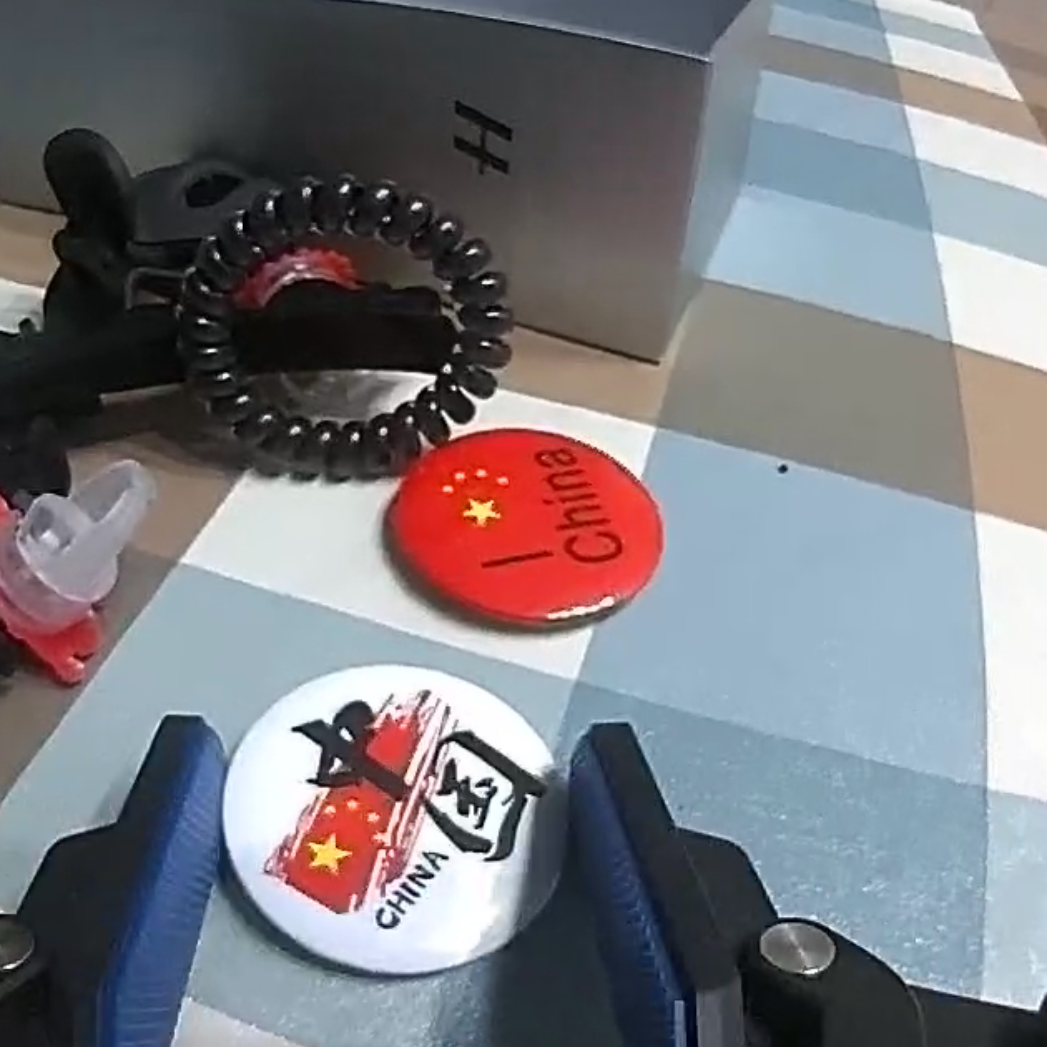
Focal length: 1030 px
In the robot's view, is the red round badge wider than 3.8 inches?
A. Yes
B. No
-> B
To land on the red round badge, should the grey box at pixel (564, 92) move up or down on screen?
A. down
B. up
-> A
